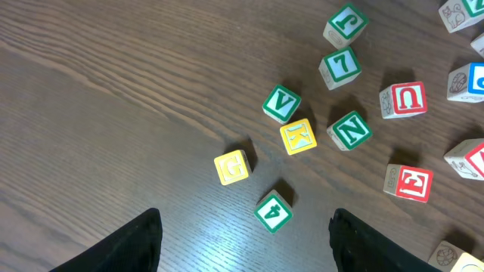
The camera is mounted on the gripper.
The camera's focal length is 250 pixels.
(1) need width of the green picture cube at [283, 101]
1. 16 millimetres 2. 30 millimetres
Solution: 2.
(2) Looking at this photo, what's the depth of the cropped cube at [346, 23]?
1. 381 millimetres 2. 250 millimetres 3. 164 millimetres 4. 580 millimetres
Solution: 2.
